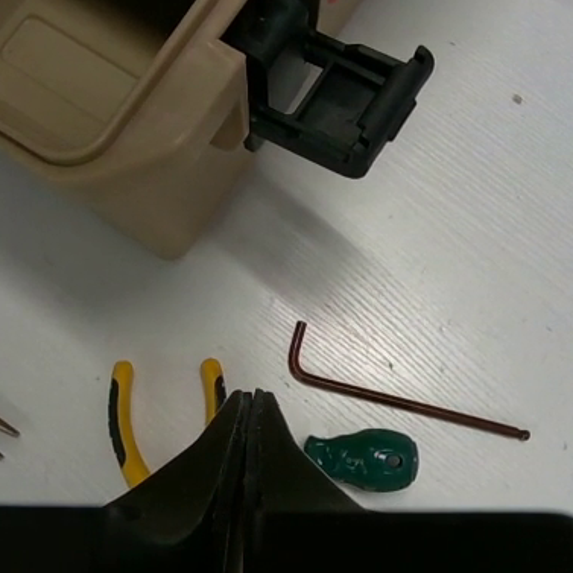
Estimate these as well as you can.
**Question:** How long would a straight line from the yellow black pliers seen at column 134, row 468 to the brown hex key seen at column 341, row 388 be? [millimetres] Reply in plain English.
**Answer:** Approximately 124 mm.

